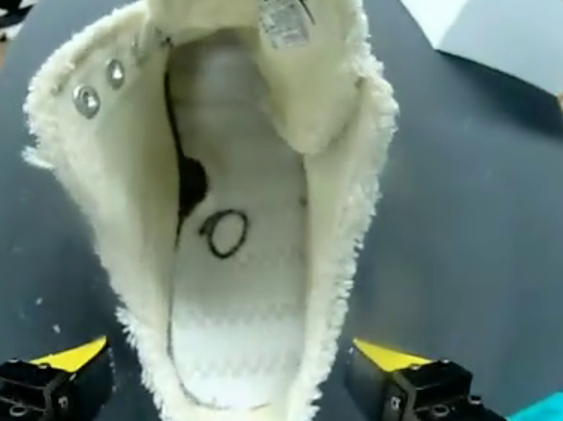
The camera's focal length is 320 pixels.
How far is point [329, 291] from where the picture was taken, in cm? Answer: 9.7 cm
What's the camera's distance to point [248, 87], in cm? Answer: 18.3 cm
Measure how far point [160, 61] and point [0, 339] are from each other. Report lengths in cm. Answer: 16.7 cm
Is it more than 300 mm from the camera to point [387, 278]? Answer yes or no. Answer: no
